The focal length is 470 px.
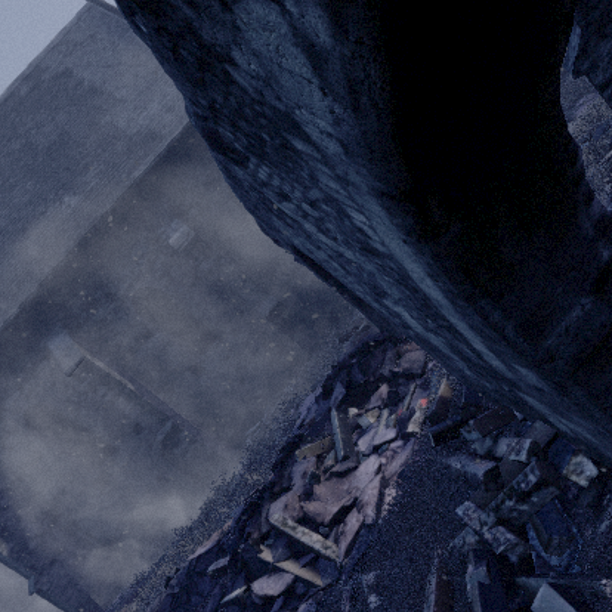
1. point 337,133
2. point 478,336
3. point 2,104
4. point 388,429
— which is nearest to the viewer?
point 337,133

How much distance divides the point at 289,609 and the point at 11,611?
21856 millimetres

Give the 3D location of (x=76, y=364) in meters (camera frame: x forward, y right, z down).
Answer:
(12.77, -5.86, 1.53)

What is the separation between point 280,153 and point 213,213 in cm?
1224

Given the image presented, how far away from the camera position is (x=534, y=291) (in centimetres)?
221

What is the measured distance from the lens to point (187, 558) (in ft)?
33.6

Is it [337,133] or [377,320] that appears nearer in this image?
[337,133]

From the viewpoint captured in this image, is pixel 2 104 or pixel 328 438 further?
pixel 2 104

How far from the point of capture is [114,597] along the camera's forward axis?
533 inches

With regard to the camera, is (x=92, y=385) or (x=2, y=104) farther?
(x=2, y=104)

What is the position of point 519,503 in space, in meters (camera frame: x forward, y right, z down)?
(3.52, 1.68, 1.55)

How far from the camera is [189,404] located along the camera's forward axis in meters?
14.4

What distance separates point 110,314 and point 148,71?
760 centimetres

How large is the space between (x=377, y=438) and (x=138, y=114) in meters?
12.4

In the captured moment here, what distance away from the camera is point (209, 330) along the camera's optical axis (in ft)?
48.5

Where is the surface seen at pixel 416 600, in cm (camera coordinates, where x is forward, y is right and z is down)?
(384, 94, 249)

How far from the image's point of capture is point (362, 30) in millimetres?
1036

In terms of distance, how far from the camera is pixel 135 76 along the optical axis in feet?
50.7

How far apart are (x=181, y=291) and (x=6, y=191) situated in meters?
6.42

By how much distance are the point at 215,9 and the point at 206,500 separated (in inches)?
480

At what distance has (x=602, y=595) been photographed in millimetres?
2648

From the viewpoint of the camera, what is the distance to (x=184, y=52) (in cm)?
209

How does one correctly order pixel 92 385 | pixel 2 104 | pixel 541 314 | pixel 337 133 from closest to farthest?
pixel 337 133 → pixel 541 314 → pixel 92 385 → pixel 2 104
